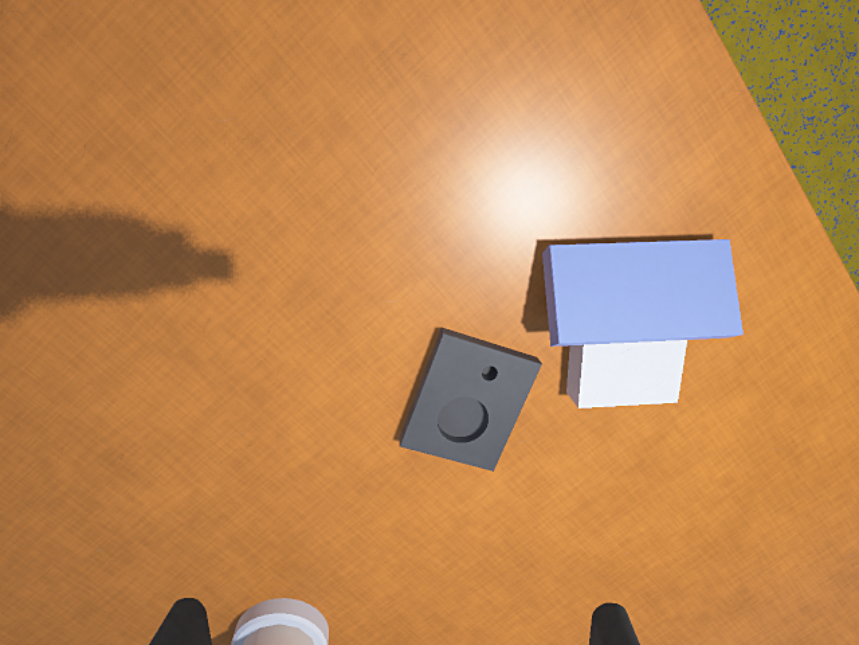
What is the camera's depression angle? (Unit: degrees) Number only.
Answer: 71
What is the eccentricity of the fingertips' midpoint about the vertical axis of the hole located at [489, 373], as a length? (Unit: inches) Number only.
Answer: 4
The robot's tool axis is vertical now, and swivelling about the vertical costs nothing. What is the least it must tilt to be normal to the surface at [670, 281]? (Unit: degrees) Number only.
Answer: 28
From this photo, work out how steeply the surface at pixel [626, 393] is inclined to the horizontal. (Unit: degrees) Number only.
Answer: 0
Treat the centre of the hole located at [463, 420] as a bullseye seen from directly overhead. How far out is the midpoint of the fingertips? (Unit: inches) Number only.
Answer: 5
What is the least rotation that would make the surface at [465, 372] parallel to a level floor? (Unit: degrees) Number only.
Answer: 0
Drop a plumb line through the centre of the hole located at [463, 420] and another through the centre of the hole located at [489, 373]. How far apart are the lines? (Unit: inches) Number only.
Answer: 2
